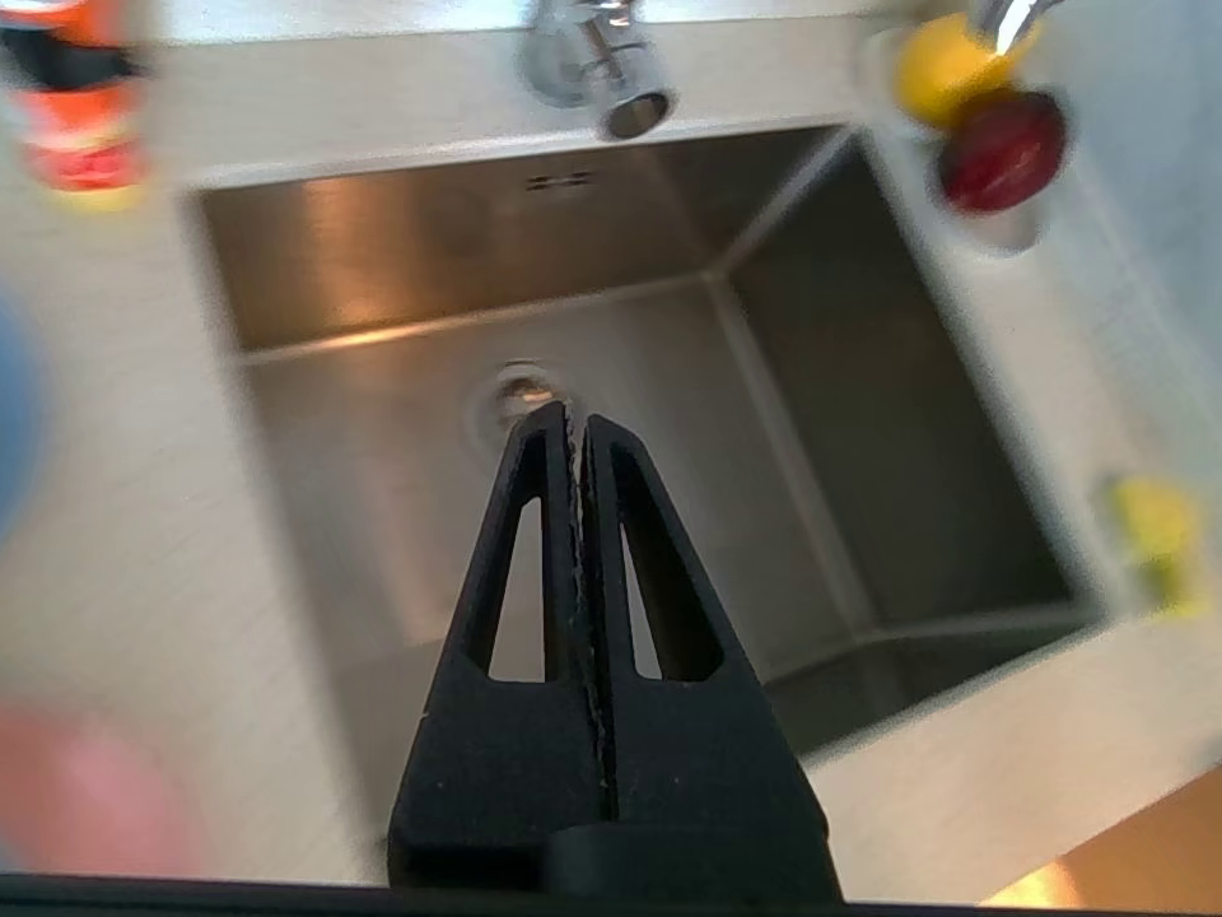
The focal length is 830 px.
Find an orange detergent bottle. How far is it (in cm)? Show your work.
Pixel: (85, 142)
Edge pixels: (13, 112), (139, 80)
Span in the image = √((139 - 13)² + (112 - 80)²) = 130 px
True span ≈ 5.4 cm
Depth = focal length × true span / span in the image = 830 × 5.4 / 130 = 34.5 cm
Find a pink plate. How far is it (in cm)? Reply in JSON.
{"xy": [23, 772], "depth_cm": 31.7}
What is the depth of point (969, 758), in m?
0.47
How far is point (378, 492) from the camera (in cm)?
65.5
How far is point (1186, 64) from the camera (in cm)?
54.2
